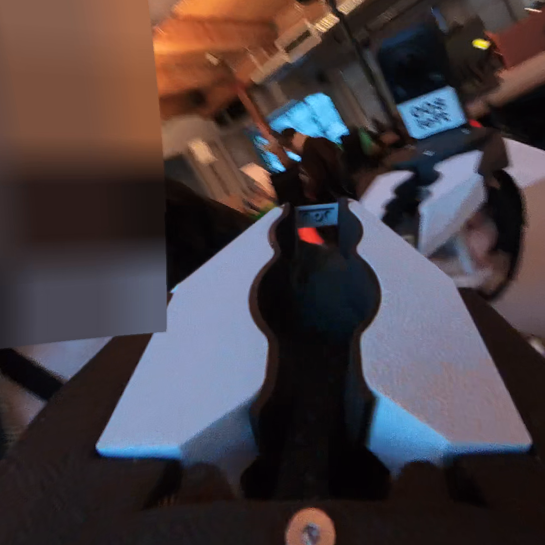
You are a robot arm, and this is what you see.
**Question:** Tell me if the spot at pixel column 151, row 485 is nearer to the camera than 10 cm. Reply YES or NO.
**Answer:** YES

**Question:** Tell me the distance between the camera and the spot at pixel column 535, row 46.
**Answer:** I'd say 228.1 cm.

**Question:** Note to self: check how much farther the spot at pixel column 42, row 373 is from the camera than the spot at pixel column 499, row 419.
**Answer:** The gap is 25.9 cm.

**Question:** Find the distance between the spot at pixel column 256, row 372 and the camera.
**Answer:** Roughly 7.8 cm.

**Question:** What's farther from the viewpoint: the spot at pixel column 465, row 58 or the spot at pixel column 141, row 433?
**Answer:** The spot at pixel column 465, row 58 is further.

